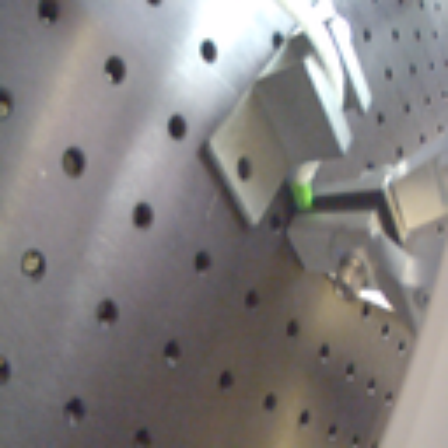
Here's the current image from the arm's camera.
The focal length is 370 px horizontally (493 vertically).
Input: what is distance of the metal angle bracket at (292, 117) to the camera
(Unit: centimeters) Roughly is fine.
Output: Roughly 13 cm from the viewpoint.
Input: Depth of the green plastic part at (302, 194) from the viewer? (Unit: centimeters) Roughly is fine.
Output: The depth is 14 cm.
